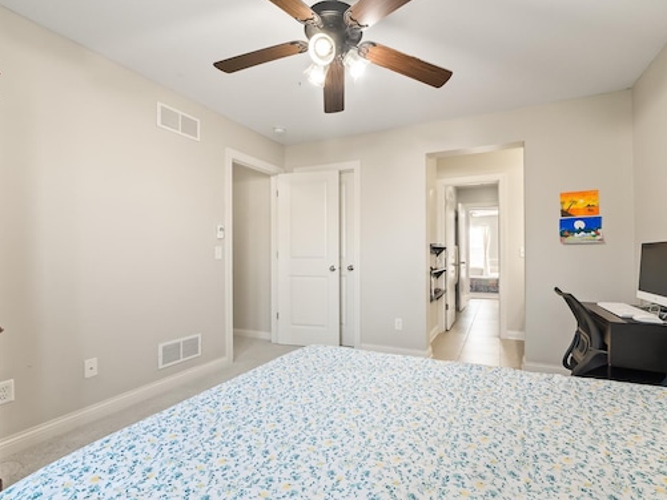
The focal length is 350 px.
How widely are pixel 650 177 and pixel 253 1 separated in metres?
2.88

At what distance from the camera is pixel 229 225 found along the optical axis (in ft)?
11.4

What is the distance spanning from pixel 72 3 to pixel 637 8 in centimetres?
303

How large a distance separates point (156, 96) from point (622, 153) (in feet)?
12.5

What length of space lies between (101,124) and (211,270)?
1424 millimetres

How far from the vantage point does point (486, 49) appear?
218 centimetres

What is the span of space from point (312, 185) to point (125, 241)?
2.06m

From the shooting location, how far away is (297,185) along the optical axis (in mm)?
4166

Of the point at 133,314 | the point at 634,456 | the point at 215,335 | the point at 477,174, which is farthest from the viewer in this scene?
the point at 477,174

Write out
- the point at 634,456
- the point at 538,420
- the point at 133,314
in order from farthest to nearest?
1. the point at 133,314
2. the point at 538,420
3. the point at 634,456

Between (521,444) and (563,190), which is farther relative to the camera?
(563,190)

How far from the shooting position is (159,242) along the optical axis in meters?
2.85

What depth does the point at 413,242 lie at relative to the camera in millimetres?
3590

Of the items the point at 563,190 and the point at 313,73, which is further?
the point at 563,190

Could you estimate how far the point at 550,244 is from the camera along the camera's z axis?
9.80 feet

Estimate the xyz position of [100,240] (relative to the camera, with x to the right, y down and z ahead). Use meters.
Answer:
(-1.56, -0.07, 2.46)

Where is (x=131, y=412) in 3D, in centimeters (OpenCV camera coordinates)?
(-141, 115, 256)

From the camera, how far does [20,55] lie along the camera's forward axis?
6.78 ft

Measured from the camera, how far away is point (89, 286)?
7.88ft

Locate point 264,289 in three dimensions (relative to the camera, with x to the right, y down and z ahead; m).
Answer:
(-0.87, 0.50, 4.55)

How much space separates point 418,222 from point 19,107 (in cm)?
309

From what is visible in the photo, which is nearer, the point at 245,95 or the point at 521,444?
the point at 521,444

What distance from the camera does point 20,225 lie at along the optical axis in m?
2.08
